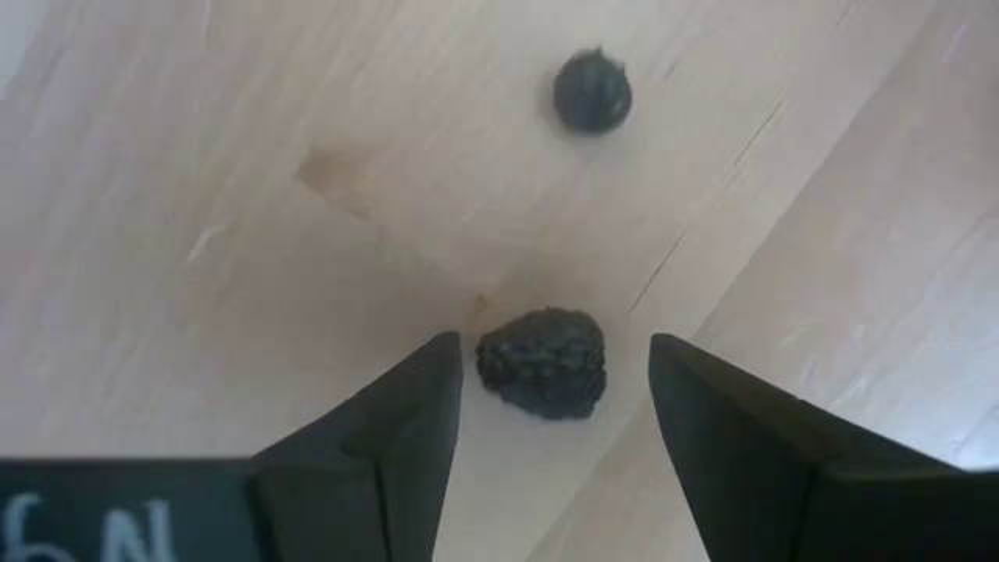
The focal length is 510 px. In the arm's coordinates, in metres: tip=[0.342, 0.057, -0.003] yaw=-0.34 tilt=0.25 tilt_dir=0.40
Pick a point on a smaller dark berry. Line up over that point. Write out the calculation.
Smaller dark berry: pixel (592, 91)
Spot straight below the gripper: (545, 366)
Gap right in the picture ~ 0.009 m
Gap up in the picture ~ 0.057 m
Picture right, in the arm's axes = (cos(yaw), sin(yaw)) = (cos(-0.34), sin(-0.34)) = (0.943, -0.333)
Picture up, in the arm's axes = (-sin(yaw), cos(yaw)) = (0.333, 0.943)
Move = gap right * picture right + gap up * picture up = 0.009 * (0.943, -0.333) + 0.057 * (0.333, 0.943) = (0.027, 0.051) m
New position = tip + move = (0.342, 0.057) + (0.027, 0.051) = (0.369, 0.108) m
Distance to move = sqrt(0.027**2 + 0.051**2) = 0.058 m
Lined up before moving (within 0.02 m)? 0.058 >= 0.02, so no
